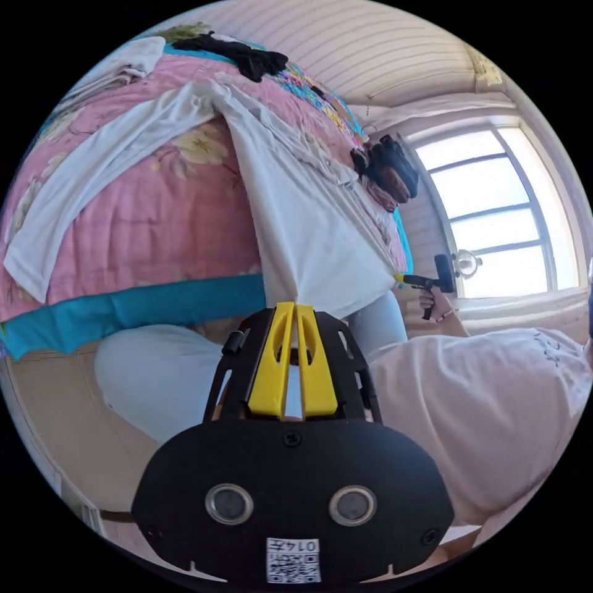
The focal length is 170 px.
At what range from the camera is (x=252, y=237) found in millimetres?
265

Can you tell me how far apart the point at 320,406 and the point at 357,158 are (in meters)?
1.091

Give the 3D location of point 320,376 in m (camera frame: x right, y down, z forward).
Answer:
(0.009, 0.032, 0.072)

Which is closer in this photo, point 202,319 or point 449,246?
point 202,319

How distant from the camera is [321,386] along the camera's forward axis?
0.068 metres

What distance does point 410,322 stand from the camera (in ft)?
5.864

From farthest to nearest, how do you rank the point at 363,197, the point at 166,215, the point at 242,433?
the point at 363,197 > the point at 166,215 > the point at 242,433

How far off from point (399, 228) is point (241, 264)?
1.307 metres

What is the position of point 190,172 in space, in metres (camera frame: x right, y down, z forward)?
(-0.160, -0.191, 0.181)

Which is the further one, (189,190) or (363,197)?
(363,197)

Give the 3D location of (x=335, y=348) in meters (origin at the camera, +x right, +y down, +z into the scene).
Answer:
(0.018, 0.023, 0.085)

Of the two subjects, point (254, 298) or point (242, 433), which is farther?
point (254, 298)

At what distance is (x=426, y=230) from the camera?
5.064 ft

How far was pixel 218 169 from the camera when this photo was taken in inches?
8.47

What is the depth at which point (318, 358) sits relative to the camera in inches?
3.16

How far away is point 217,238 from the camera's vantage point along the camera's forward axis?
220 mm

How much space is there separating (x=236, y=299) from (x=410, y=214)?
2164 millimetres

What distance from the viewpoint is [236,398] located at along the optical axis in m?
0.061

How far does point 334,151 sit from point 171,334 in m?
0.854

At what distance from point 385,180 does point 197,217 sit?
911 mm

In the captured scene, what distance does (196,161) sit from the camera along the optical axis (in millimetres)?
185

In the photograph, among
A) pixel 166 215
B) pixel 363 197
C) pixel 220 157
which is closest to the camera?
pixel 166 215
